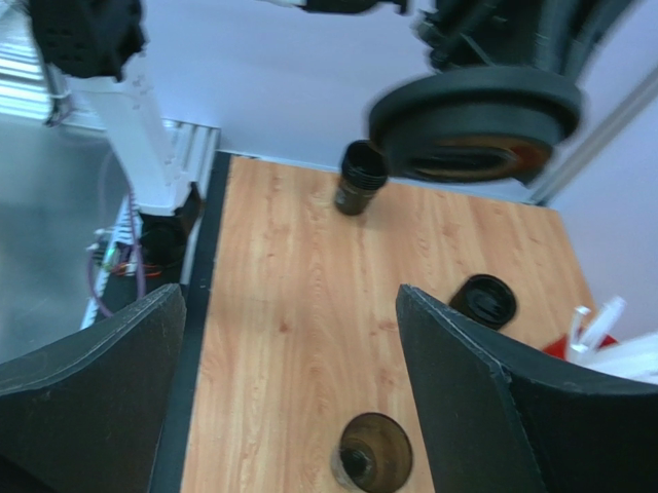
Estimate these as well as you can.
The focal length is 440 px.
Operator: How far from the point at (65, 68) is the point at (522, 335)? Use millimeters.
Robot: 760 mm
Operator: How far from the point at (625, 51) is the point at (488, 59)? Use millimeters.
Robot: 717 mm
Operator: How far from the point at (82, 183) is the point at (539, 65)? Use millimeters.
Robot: 723 mm
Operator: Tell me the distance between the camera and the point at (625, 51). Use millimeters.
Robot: 775 mm
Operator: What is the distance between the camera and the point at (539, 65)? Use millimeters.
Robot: 211 mm
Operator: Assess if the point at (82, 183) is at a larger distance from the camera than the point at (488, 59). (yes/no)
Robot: Yes
